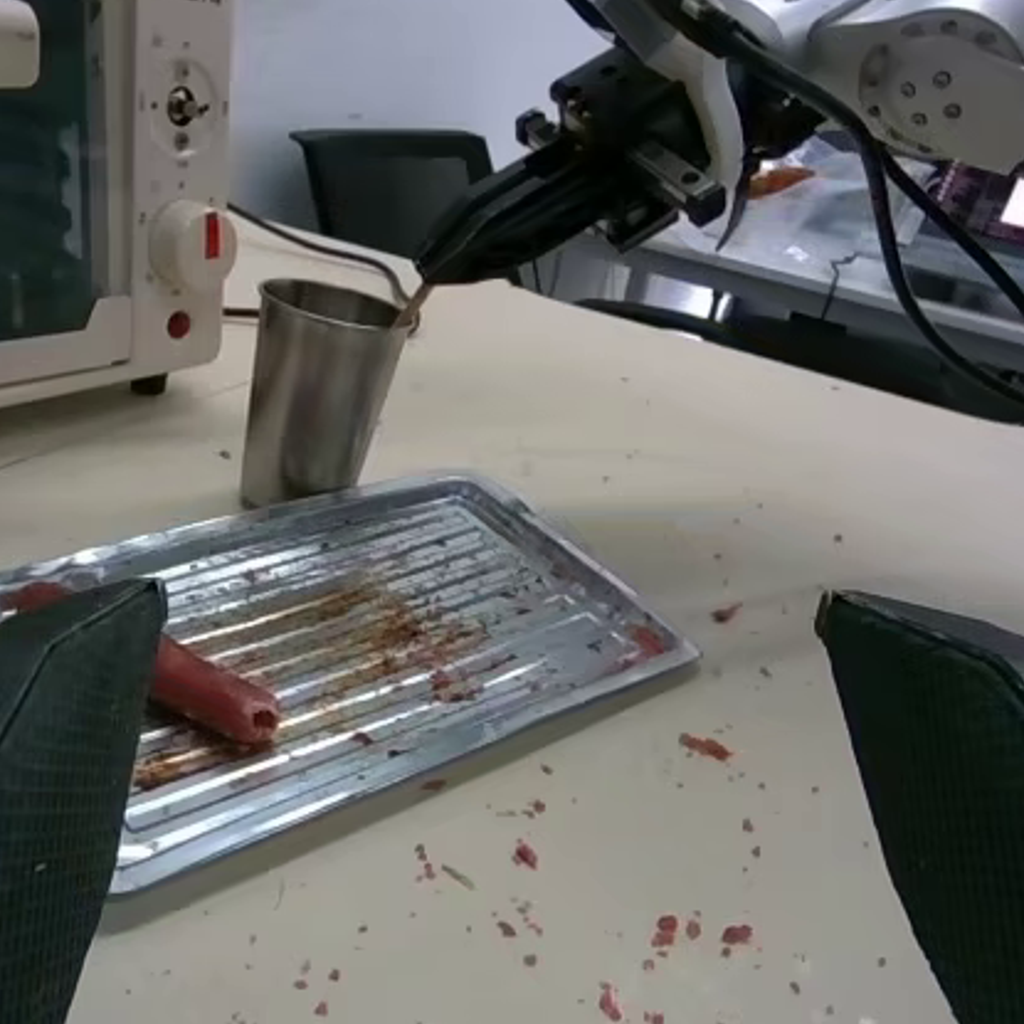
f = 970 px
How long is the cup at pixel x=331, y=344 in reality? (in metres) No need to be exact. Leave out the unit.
0.08

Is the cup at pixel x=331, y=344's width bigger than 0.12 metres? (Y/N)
N

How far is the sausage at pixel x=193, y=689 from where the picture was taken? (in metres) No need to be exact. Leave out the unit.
0.27

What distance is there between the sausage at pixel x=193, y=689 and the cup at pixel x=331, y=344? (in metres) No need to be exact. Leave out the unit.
0.15

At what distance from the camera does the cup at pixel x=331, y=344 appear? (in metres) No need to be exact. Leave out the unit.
0.35

